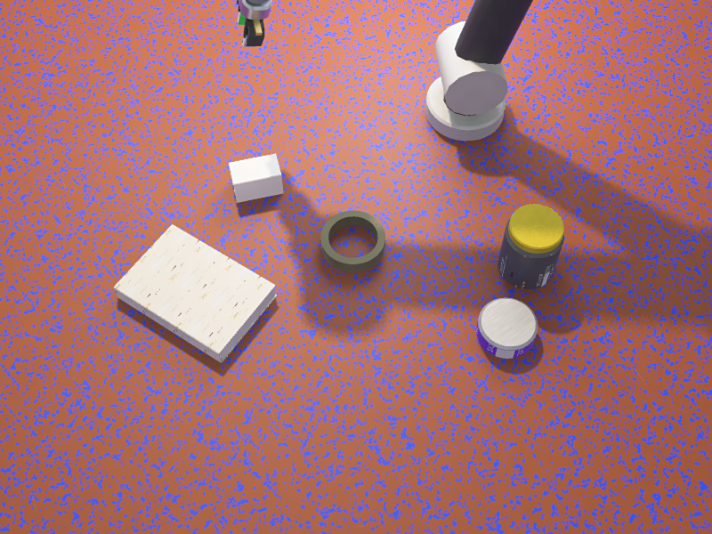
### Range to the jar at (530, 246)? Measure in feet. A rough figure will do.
Roughly 4 feet.

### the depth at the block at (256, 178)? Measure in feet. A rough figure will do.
Roughly 5 feet.

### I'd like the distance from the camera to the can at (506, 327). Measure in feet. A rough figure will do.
Roughly 4 feet.

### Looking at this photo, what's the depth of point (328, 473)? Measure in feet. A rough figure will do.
Roughly 4 feet.

